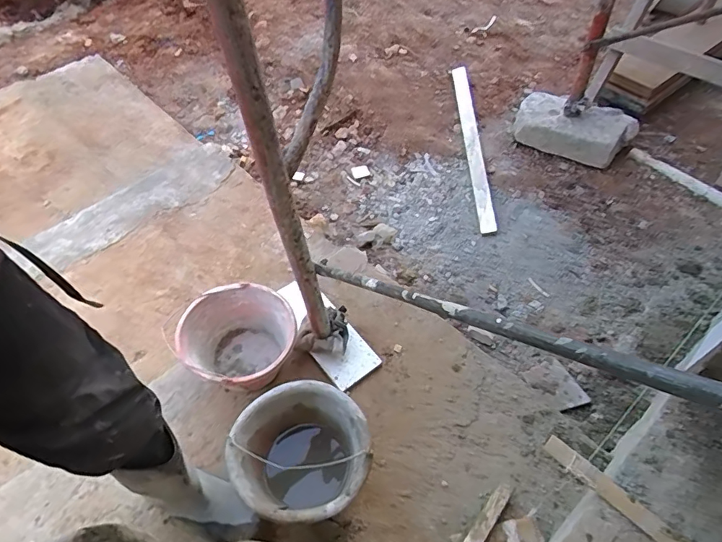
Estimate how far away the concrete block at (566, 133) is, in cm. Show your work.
Opposite edges: (515, 115), (629, 144)
Physical size ≈ 40.7 cm
Apparent size = √((629 − 515)² + (144 − 115)²) = 118 px
Focal length ≈ 480 px
Depth = focal length × physical size ÷ apparent size = 480 × 40.7 ÷ 118 = 165.6 cm
